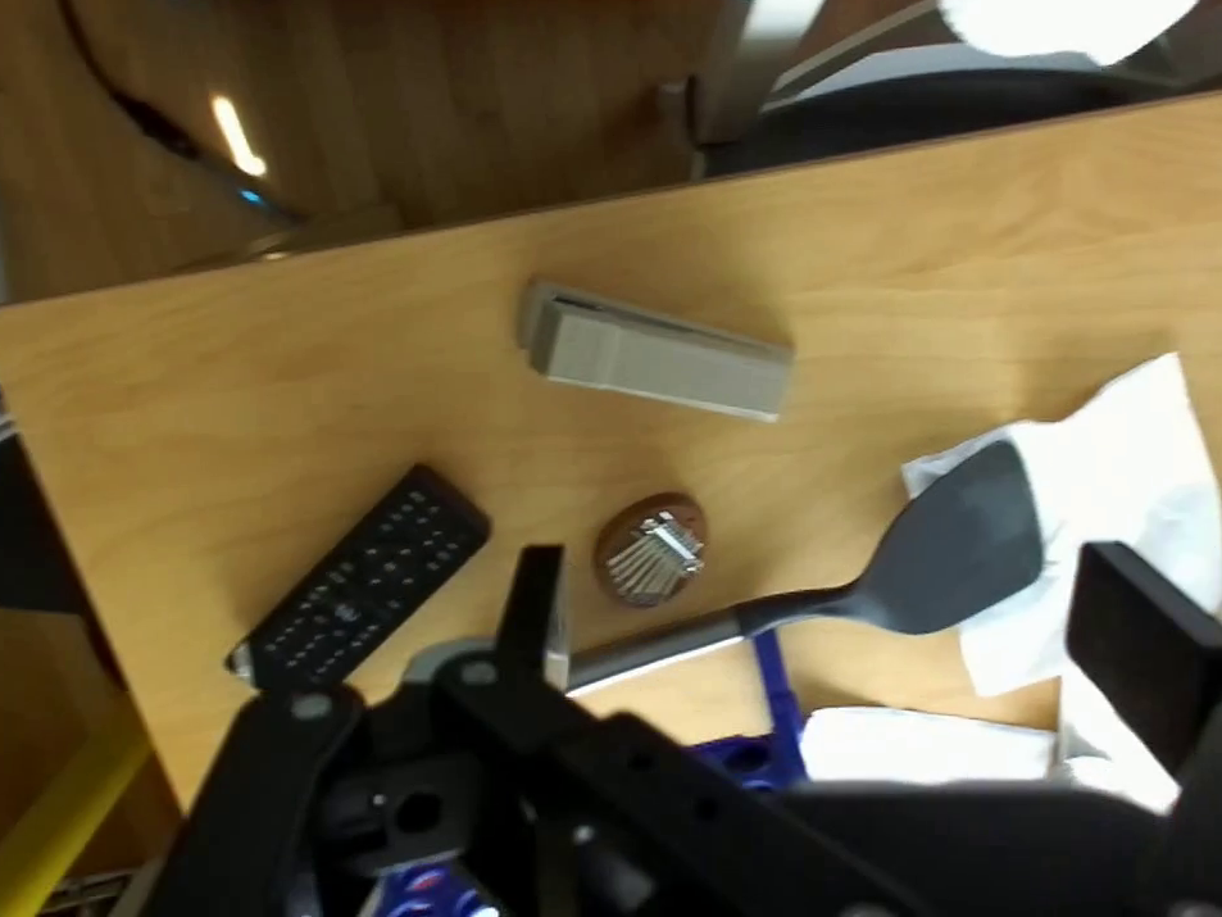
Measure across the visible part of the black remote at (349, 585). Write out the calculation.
Physical size ≈ 5.4 cm
Endpoints: (323, 559), (394, 629)
Size in the image = √((394 − 323)² + (629 − 559)²) = 100 px
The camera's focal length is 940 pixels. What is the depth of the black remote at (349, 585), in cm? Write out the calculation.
Distance from the camera = focal length × physical size / size in the image = 940 × 5.4 / 100 = 50.8 cm
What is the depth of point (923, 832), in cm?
9.0
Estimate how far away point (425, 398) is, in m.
0.493
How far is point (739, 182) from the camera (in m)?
0.466
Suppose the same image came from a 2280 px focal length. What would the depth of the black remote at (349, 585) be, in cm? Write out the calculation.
Distance from the camera = focal length × physical size / size in the image = 2280 × 5.4 / 100 = 123.1 cm
